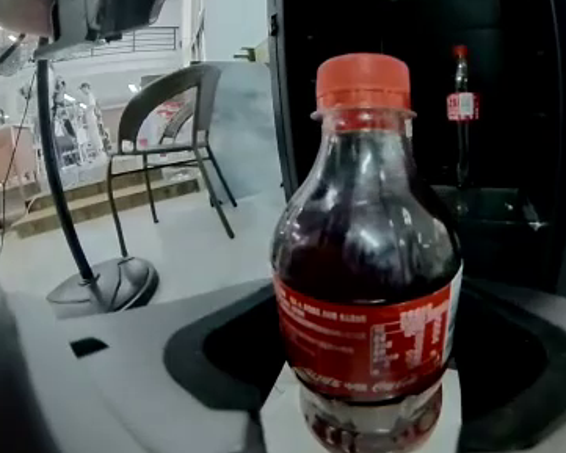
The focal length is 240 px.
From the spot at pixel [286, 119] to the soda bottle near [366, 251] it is 30.1cm.
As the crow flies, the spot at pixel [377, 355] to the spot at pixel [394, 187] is 5.0cm.
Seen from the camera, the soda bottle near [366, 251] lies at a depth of 6.0cm.
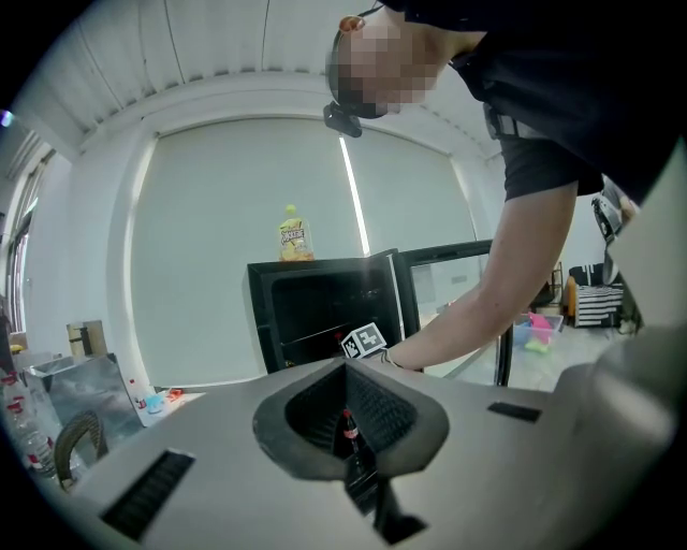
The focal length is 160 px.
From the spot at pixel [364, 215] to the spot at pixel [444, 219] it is 108.7cm.
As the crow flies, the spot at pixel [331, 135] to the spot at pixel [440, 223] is 148.7cm.
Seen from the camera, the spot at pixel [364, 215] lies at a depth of 130.1cm.
